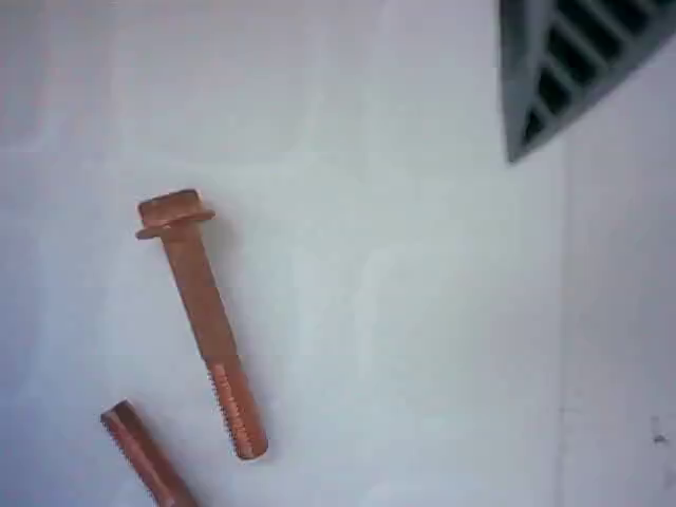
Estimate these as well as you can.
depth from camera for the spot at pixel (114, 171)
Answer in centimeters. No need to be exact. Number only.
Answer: 23
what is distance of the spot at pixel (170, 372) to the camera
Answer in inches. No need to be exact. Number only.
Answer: 9
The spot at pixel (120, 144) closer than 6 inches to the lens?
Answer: no
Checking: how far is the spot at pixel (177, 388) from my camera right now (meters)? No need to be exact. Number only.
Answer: 0.22
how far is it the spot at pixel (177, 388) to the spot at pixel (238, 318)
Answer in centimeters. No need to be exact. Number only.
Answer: 4
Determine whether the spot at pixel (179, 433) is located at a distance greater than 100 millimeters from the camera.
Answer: yes
